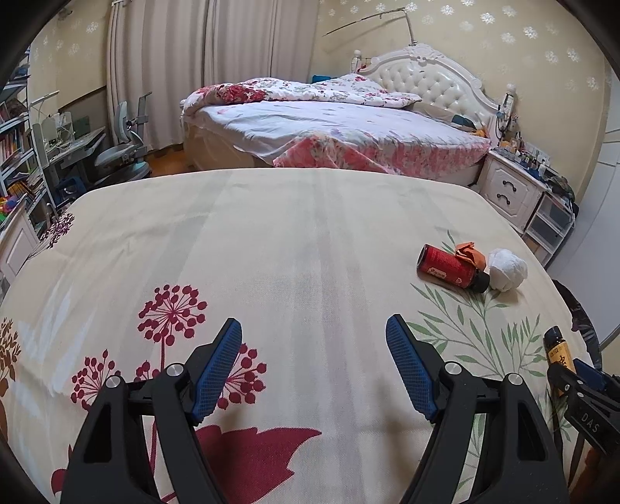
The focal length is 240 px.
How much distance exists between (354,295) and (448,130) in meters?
1.528

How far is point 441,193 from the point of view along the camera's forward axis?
0.323 metres

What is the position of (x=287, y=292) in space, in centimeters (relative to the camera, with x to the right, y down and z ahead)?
(-1.9, 2.3, 17.2)

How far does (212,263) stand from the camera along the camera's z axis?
0.186 meters

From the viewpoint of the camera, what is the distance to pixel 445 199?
1.014 feet

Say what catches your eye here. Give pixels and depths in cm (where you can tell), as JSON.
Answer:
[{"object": "tissue", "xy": [506, 268], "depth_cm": 16.8}, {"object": "orange bottle", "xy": [558, 351]}, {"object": "red bottle", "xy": [450, 268], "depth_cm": 17.9}, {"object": "bed", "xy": [333, 128], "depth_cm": 57.2}]

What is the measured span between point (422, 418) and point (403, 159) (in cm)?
80.5

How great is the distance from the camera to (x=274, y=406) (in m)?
0.112

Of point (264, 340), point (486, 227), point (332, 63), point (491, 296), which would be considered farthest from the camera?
point (332, 63)

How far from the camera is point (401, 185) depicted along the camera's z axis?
323mm

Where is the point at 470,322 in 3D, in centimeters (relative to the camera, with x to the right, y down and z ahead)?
(12.8, 5.1, 15.9)

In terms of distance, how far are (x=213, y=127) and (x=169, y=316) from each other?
3.319 ft

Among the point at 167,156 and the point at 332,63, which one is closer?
the point at 167,156

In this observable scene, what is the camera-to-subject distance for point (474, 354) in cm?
13.8

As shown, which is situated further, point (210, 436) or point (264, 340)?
point (264, 340)

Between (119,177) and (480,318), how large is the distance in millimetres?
2405

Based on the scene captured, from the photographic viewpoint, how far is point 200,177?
301 mm

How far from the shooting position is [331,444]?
9.8 centimetres
